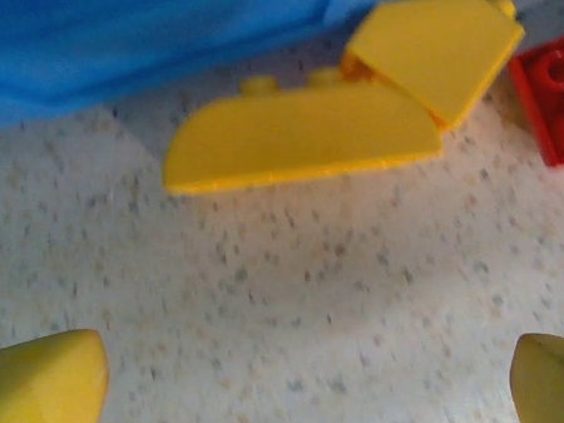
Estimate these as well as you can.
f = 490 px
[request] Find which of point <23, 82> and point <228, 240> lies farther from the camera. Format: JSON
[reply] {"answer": "point <228, 240>"}
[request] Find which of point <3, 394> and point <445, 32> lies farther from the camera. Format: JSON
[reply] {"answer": "point <445, 32>"}
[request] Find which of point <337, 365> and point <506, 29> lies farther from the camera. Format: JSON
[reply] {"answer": "point <337, 365>"}
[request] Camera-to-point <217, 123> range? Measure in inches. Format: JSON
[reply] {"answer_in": 4.2}
